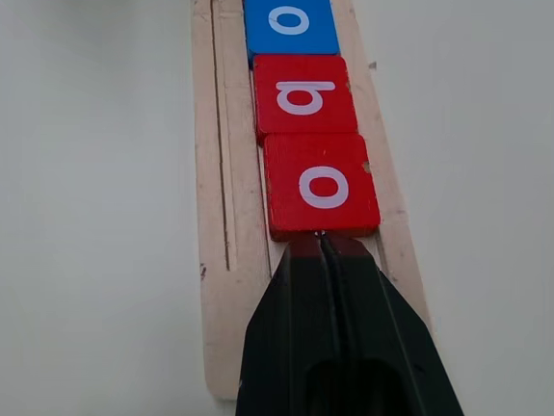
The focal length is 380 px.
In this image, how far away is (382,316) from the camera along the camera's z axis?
6.4 cm

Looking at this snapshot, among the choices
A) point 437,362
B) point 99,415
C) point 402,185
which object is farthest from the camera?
point 402,185

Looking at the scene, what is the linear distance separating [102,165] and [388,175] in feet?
0.310

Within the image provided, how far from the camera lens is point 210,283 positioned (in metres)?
0.109

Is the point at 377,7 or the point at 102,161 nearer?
the point at 102,161

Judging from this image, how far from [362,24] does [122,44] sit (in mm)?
96

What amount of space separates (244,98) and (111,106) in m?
0.046

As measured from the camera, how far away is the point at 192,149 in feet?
0.420

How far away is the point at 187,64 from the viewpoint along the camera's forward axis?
140mm

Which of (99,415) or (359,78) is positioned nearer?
(99,415)

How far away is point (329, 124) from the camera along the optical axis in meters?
0.122

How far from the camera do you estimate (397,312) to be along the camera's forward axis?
67 mm

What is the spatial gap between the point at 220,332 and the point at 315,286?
0.152ft

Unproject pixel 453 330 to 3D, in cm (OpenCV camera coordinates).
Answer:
(5.5, 3.8, 11.7)

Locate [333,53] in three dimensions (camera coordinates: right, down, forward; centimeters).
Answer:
(2.0, -5.5, 13.4)

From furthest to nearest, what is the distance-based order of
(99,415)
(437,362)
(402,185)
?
(402,185) → (99,415) → (437,362)

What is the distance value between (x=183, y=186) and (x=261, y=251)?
34 millimetres

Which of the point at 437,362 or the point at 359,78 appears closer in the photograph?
the point at 437,362

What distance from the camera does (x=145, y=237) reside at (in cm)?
11.7

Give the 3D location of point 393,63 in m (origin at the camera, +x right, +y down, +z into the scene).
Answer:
(0.047, -0.058, 0.152)

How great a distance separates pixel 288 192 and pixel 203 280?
35 mm

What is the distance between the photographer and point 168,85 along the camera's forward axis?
0.447ft

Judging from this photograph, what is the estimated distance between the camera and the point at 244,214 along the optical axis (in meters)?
0.117
